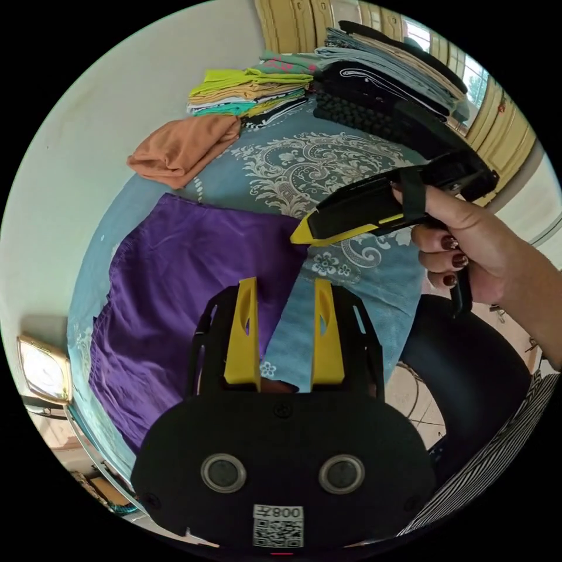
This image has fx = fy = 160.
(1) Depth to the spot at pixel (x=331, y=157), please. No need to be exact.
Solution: About 302 millimetres
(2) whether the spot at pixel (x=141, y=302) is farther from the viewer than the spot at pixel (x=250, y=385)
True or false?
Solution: True
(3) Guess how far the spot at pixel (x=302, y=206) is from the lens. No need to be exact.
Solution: About 275 millimetres
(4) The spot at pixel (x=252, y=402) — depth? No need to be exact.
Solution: About 48 millimetres
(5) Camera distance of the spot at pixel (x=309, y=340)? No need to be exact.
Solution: About 221 millimetres
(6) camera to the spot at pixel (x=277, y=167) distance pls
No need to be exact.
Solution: About 313 millimetres
